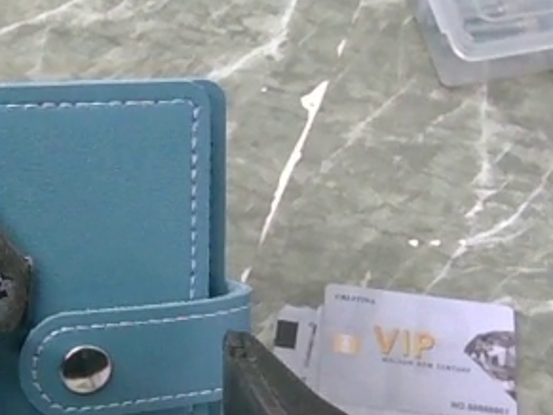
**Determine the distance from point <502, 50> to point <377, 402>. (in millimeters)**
185 millimeters

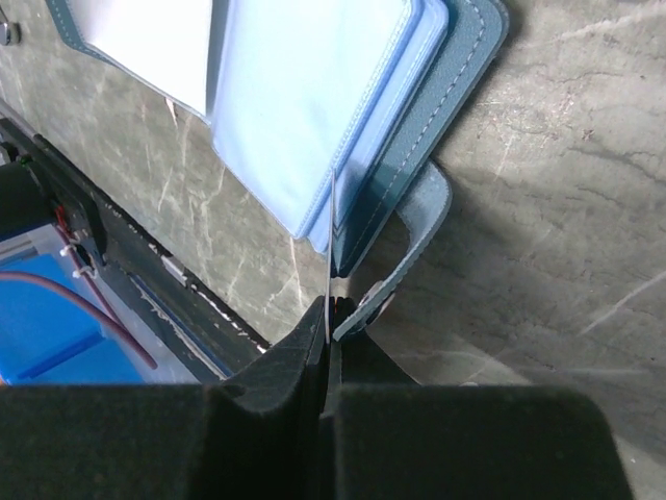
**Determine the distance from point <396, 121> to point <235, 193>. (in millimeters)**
107 millimeters

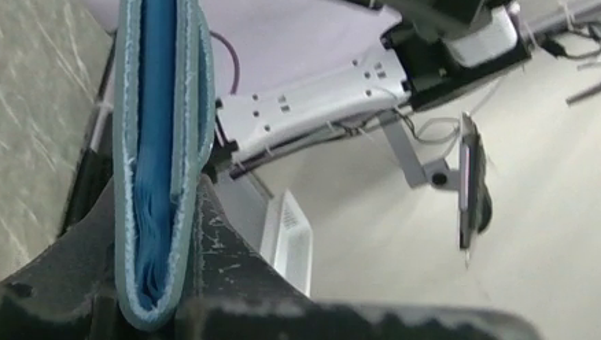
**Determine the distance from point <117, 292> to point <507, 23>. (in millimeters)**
544 millimeters

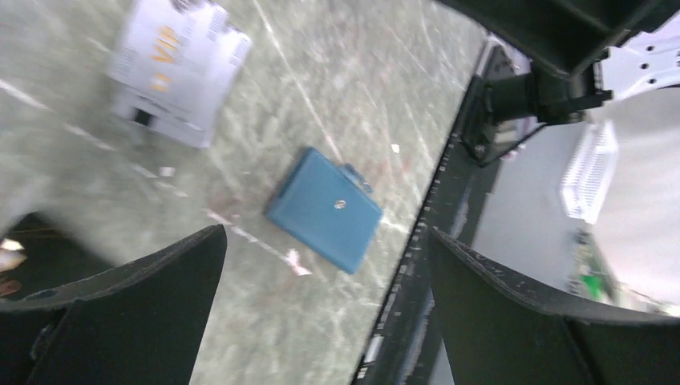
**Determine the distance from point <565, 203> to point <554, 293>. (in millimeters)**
781 millimeters

